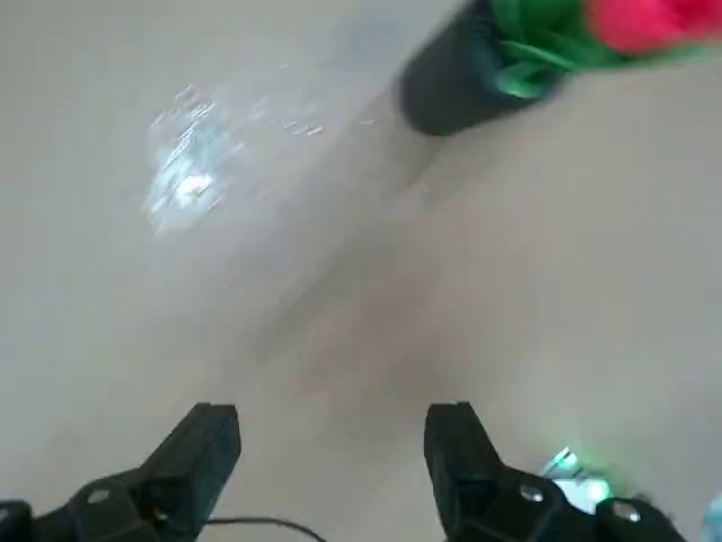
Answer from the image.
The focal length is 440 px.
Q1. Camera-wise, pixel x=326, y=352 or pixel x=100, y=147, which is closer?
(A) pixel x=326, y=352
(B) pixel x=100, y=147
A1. (B) pixel x=100, y=147

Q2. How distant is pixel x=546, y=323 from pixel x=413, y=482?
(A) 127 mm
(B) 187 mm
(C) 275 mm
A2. (C) 275 mm

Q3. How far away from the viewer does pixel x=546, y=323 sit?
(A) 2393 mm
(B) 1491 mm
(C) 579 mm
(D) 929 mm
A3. (C) 579 mm

